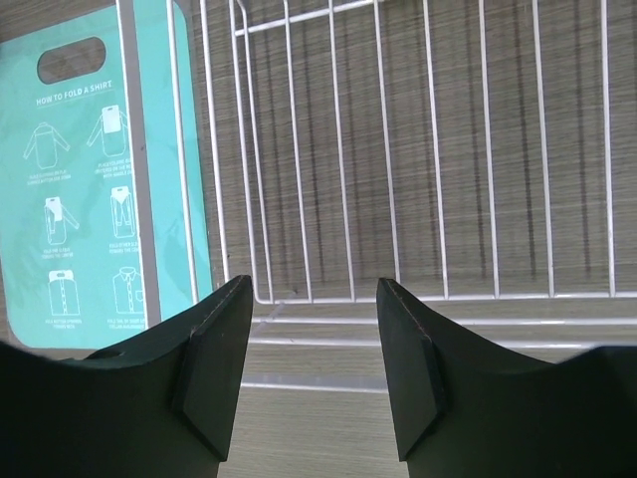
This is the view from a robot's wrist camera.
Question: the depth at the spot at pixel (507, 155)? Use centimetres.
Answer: I'd estimate 24.7 cm.

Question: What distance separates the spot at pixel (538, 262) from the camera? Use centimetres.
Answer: Maybe 24.6 cm.

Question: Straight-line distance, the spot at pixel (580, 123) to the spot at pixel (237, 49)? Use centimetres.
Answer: 24.4 cm

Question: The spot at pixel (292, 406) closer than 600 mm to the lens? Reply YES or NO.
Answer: YES

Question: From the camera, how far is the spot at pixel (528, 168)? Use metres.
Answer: It's about 0.244 m away.

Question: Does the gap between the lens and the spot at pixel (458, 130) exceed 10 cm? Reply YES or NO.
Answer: YES

